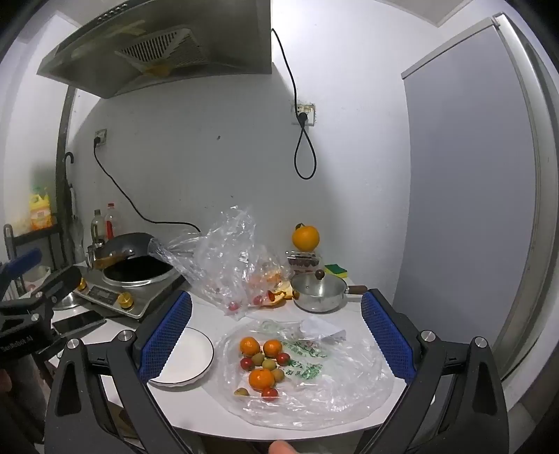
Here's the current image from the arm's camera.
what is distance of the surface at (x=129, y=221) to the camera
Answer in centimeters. Roughly 82.9 centimeters from the viewpoint.
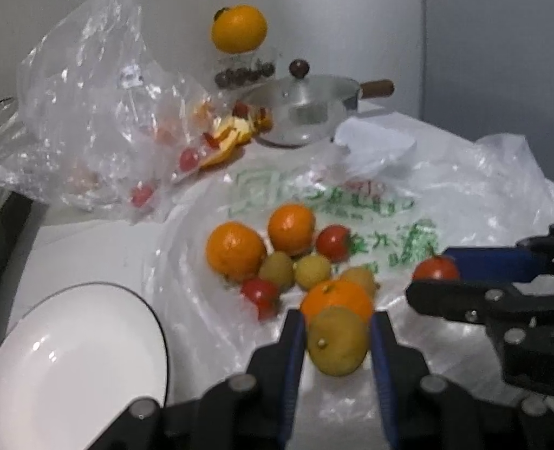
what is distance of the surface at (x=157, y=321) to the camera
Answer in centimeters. Roughly 18.6 centimeters from the viewpoint.
